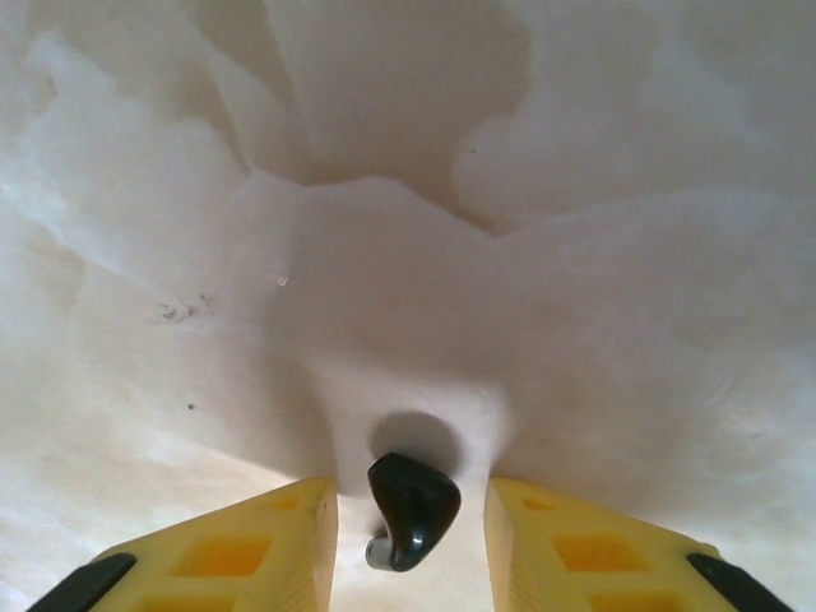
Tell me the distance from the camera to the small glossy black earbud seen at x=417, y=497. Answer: Seen from the camera, the small glossy black earbud seen at x=417, y=497 lies at a depth of 9 cm.
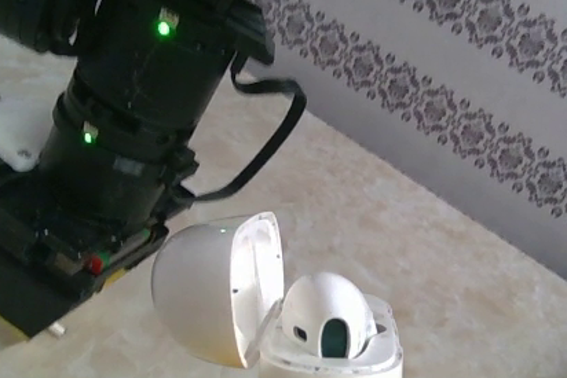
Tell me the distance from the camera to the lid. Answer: Seen from the camera, the lid lies at a depth of 7 cm.
